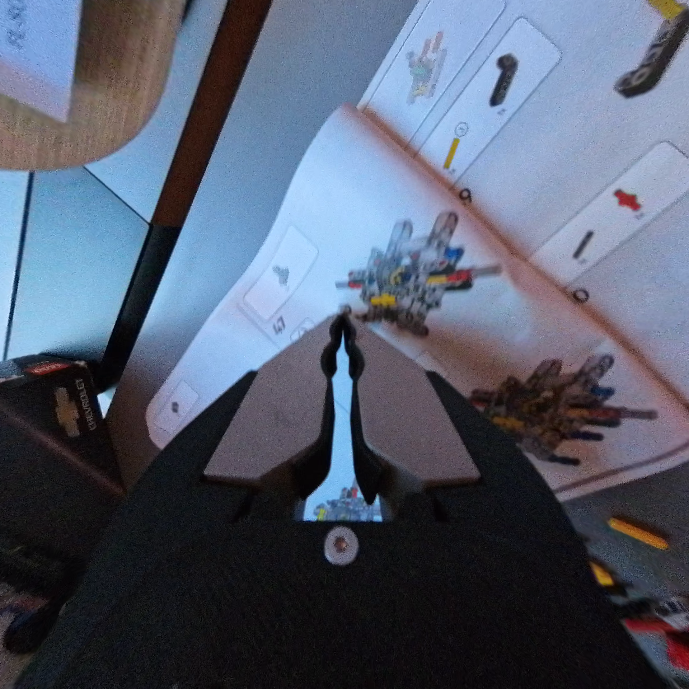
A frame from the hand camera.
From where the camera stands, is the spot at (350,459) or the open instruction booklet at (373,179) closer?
the open instruction booklet at (373,179)
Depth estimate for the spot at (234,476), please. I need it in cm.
I'd estimate 6.4 cm.
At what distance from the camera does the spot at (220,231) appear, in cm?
Close to 16.0 cm.
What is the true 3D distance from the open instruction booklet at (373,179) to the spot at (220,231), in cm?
About 9.3 cm apart.
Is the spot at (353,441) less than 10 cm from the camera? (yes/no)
Yes
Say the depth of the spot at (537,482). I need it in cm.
Somewhere near 6.3 cm.
